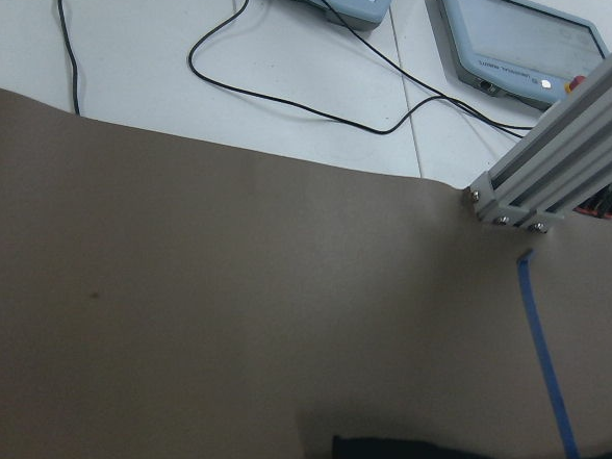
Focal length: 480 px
For this image, determine the depth of the surface at (112, 21). In inches, please. Answer: 19.5 inches
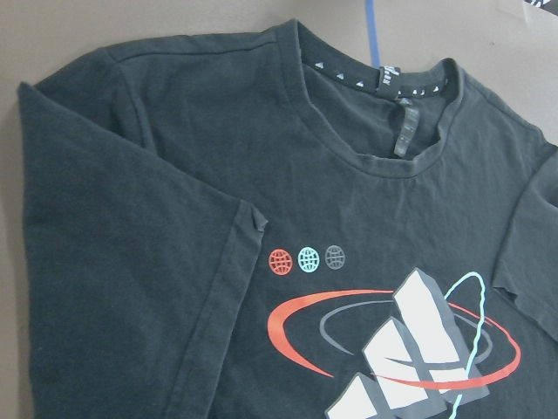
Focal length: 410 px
For this image, determine the depth of the surface at (516, 69). In inches, please. Answer: 18.7 inches
